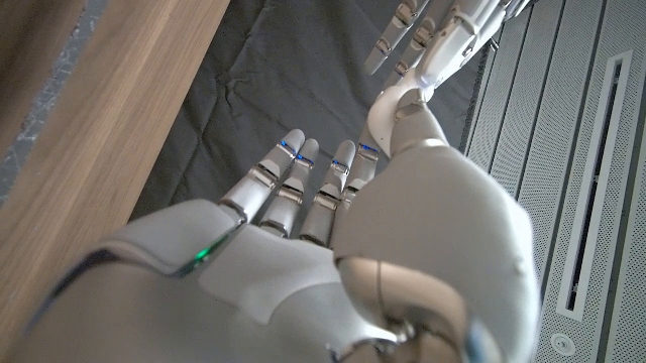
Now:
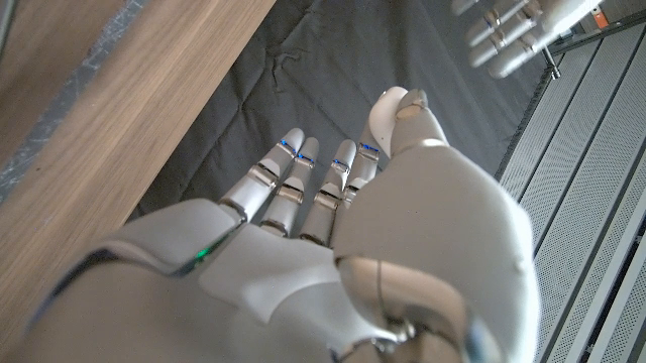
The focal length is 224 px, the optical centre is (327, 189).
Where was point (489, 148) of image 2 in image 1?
[448, 125]
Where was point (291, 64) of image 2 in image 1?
[243, 87]
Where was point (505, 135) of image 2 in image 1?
[460, 110]
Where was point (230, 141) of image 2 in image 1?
[196, 174]
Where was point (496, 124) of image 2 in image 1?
[450, 102]
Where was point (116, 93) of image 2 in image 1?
[60, 157]
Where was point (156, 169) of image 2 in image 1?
[125, 219]
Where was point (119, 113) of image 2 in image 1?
[68, 175]
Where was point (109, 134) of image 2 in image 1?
[62, 197]
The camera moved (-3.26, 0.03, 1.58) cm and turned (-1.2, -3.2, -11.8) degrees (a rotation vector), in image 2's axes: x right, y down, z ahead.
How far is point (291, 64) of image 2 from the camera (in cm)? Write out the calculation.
Same point in image 1: (243, 87)
Lens distortion: small, but non-square pixels can throw off triangulation
Depth by eye ≈ 48.1 cm
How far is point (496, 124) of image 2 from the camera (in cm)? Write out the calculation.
Same point in image 1: (450, 102)
Lens distortion: small, but non-square pixels can throw off triangulation
Depth by eye ≈ 74.0 cm
